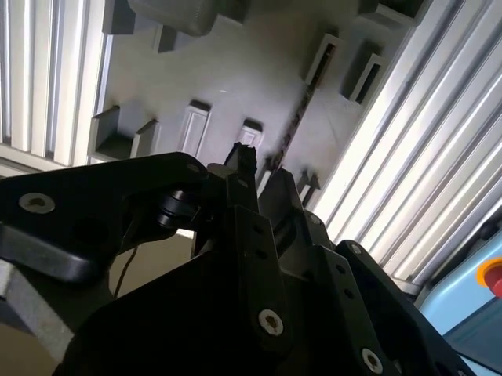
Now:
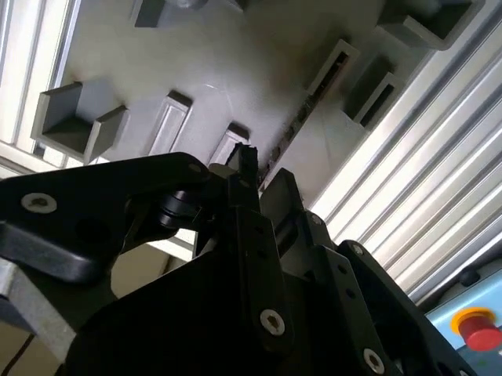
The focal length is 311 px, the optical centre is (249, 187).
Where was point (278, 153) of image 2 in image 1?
[288, 140]
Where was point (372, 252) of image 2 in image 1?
[391, 219]
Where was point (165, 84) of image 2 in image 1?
[186, 96]
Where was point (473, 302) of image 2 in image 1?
[492, 254]
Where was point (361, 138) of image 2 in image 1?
[362, 114]
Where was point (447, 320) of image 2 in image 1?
[472, 273]
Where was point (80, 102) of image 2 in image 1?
[119, 121]
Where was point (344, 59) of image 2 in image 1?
[332, 49]
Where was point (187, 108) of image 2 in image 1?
[207, 112]
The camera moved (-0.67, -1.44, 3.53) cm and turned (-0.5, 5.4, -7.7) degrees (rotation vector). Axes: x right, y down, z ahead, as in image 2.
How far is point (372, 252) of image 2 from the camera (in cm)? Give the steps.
Match in image 1: (391, 219)
Lens distortion: small
Corrected for the turn = (391, 219) rotated by (0.5, -5.4, 7.7) degrees = (352, 231)
Shift in y = 231 - 252 = -21 px
Pixels from centre = 231 - 187 = 44 px
Depth = (focal length * move down - pixels from centre * move ahead) / shift = (311 * (-1.44) - 44 * 3.53) / (-21) = (-447.84 - 155.32) / (-21) = -603.16 / (-21) = 28.7 cm
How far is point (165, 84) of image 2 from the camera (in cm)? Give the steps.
Match in image 1: (186, 96)
Lens distortion: small
Corrected for the turn = (186, 96) rotated by (0.5, -5.4, 7.7) degrees = (168, 81)
Shift in x = 168 - 165 = 3 px, too small to triangulate
Estimated depth ~ 21.3 cm
